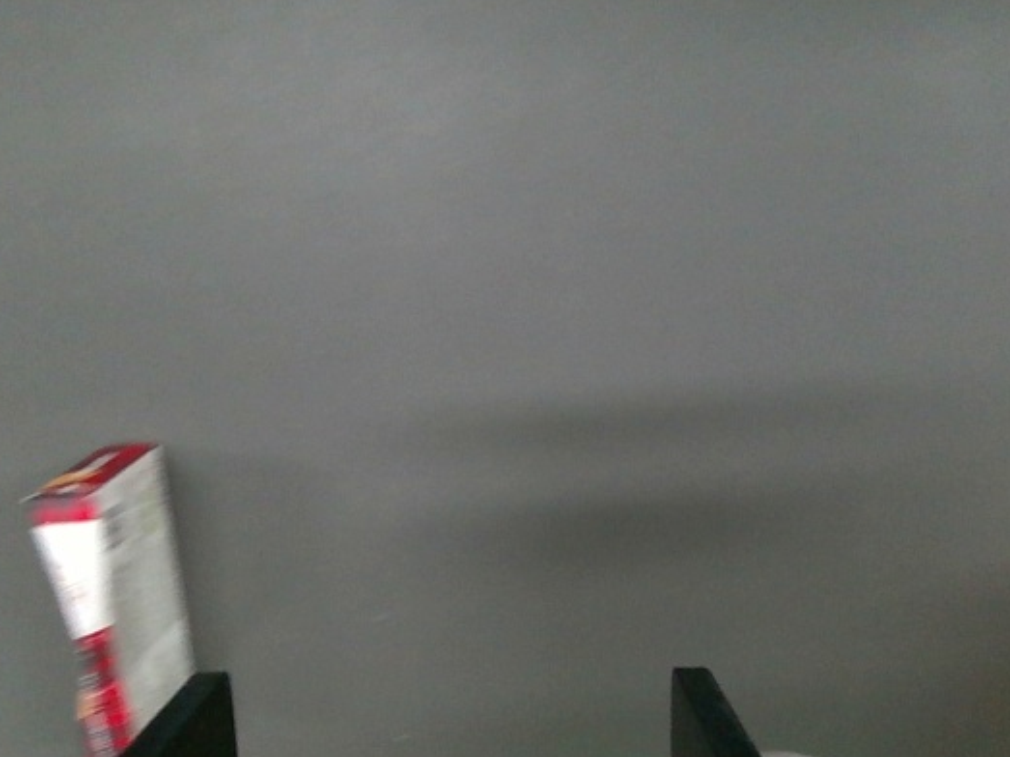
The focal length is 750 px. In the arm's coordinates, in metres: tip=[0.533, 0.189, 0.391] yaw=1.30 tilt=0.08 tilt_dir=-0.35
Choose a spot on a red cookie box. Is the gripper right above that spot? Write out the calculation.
Red cookie box: at (114, 591)
Spot straight below the gripper: (484, 380)
Offset right in the picture ~ -0.241 m
Offset up in the picture ~ -0.122 m
Picture right, in the arm's axes = (cos(yaw), sin(yaw)) = (cos(1.30), sin(1.30)) = (0.267, 0.964)
Picture up, in the arm's axes = (-sin(yaw), cos(yaw)) = (-0.964, 0.267)
Move = offset right * picture right + offset up * picture up = -0.241 * (0.267, 0.964) + (-0.122) * (-0.964, 0.267) = (0.053, -0.265) m
Goal = tip + move = (0.533, 0.189) + (0.053, -0.265) = (0.586, -0.076) m
Distance to move = sqrt(0.053**2 + (-0.265)**2) = 0.270 m
Lined up (within 0.02 m)? 0.270 >= 0.02, so no
